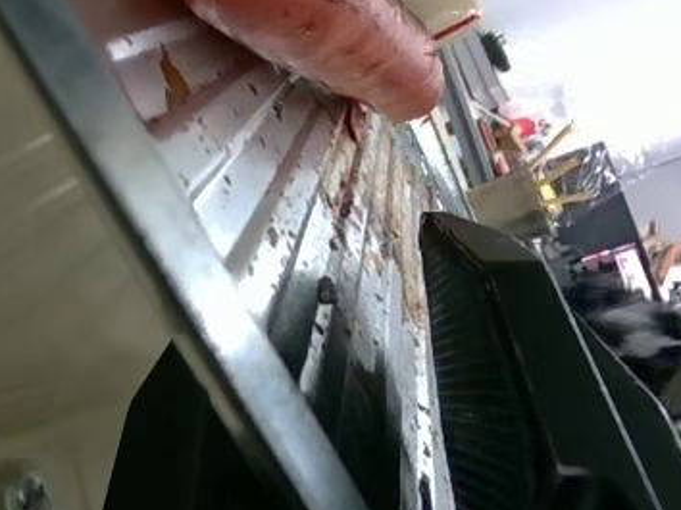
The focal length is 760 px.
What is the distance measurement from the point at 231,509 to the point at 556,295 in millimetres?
36

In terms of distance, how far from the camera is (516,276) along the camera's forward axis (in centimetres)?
7.7

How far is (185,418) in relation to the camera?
0.231 feet

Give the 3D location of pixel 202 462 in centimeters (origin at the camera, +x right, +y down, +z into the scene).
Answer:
(-1.2, 1.8, 6.7)

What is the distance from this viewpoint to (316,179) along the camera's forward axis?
105 mm

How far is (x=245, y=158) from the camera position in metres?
0.085

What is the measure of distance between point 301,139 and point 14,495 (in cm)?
9.6

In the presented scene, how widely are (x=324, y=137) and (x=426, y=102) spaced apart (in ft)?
0.079

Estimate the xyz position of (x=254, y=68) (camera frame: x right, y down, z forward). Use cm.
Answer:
(-1.2, -2.5, 10.1)

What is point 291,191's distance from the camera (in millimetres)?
94

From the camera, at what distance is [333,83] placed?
110mm

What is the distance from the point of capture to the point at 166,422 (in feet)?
0.232

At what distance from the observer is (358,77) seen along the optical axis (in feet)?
0.356

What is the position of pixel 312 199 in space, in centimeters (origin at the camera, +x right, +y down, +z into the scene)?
(-0.4, -0.7, 9.9)

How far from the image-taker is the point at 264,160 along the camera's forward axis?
0.295 feet

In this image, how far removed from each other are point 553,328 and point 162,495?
3.8cm
